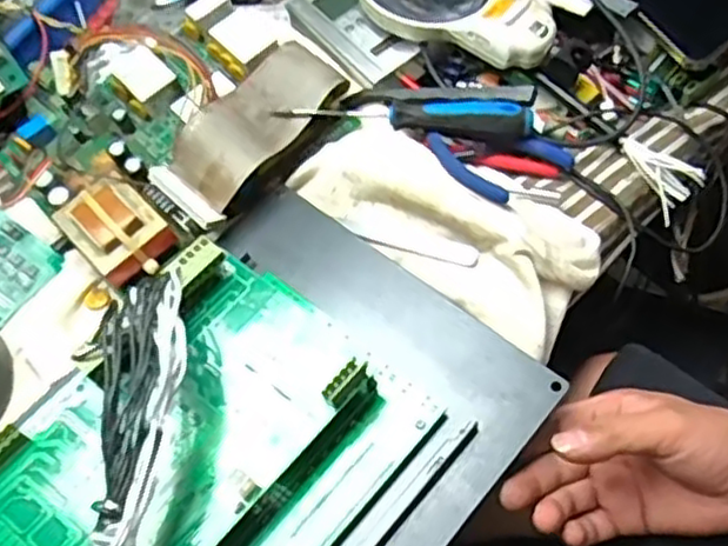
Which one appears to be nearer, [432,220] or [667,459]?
[667,459]

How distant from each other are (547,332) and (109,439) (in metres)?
0.242

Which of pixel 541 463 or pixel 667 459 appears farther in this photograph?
pixel 541 463

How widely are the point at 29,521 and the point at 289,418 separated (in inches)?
5.06

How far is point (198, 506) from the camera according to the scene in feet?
1.288

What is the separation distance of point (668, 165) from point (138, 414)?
0.358 metres

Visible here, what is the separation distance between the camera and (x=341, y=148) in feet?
1.678

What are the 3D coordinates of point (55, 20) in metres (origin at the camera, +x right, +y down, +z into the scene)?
(-0.211, -0.175, 0.597)

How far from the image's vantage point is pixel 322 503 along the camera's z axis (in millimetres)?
406

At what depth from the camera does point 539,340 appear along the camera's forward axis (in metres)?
0.452

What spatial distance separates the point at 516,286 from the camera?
0.456 meters

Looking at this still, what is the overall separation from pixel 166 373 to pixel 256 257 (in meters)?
0.126

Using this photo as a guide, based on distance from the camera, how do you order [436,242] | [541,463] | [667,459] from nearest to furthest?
[667,459], [541,463], [436,242]

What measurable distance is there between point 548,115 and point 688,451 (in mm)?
256

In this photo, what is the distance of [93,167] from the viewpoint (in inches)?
21.38

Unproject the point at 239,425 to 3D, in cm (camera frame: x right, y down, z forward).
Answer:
(-6.2, 7.7, 40.7)

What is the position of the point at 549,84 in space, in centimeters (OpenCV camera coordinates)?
(12.7, -12.8, 53.4)

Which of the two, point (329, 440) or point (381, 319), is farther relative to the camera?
point (381, 319)

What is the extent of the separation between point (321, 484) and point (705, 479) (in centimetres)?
20.5

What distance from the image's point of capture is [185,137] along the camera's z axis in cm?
49.4

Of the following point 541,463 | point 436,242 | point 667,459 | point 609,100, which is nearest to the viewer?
point 667,459

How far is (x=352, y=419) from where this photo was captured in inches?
16.93

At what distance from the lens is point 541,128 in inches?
21.74
